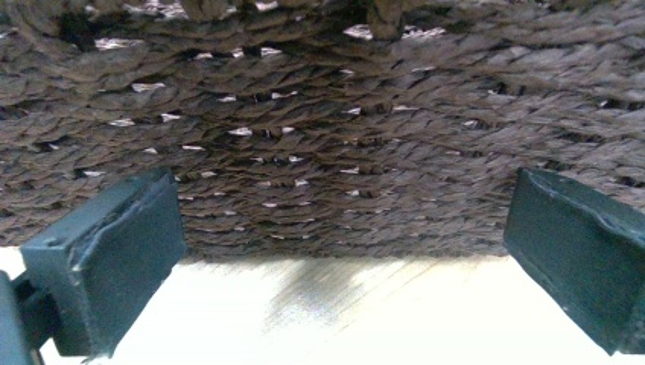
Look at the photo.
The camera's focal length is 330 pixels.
Which is closer to where the photo was taken from, the point at <3, 193> or the tabletop near <343, 320>?
The point at <3, 193> is closest.
Depth reading at the point at <120, 248>? Measure in m.
Maybe 0.061 m.
So how far away from us is the point at <95, 44> in this picture? Measure in m.
Close to 0.057 m.
depth from camera for the point at <469, 254>
Measure in m.
The depth is 0.137 m.
Need to know how much deeper the point at <419, 329> is than the point at <239, 169>. Measure in m.
The gap is 0.036 m.
depth from camera for the point at <314, 263>
Measure in m.
0.146 m or so.
